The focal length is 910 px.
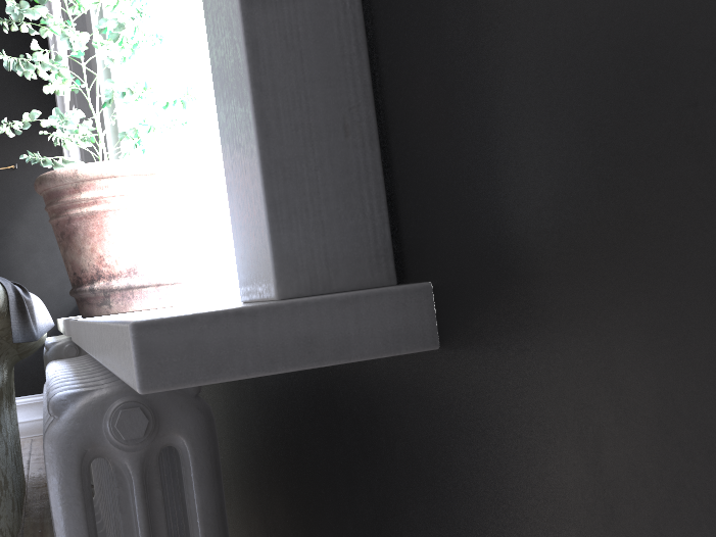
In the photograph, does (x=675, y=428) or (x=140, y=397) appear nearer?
(x=675, y=428)

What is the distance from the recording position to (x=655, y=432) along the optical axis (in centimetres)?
60

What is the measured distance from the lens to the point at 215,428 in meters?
1.33

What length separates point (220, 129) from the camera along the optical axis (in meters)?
1.08

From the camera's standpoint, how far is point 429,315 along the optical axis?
2.93ft

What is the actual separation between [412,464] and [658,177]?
53 centimetres

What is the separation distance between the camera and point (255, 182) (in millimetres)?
945

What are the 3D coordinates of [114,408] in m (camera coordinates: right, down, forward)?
(-0.34, 0.20, 1.24)

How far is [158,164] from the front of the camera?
204 cm

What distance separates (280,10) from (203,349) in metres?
0.37

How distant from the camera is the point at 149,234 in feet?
6.73

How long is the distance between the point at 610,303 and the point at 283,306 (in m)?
0.33

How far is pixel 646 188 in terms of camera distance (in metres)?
0.58

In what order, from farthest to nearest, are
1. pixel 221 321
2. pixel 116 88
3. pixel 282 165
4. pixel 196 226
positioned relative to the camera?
1. pixel 196 226
2. pixel 116 88
3. pixel 282 165
4. pixel 221 321

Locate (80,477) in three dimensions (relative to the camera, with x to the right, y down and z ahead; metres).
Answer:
(-0.39, 0.29, 1.24)

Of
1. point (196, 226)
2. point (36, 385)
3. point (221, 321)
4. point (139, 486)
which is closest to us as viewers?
point (221, 321)

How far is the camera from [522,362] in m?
0.75

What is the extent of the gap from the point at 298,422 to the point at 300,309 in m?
0.62

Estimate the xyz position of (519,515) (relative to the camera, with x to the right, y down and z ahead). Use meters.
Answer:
(0.14, 0.21, 0.78)

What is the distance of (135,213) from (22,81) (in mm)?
5749

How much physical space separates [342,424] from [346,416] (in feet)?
0.08

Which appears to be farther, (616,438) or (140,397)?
(140,397)

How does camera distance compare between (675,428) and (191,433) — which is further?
(191,433)
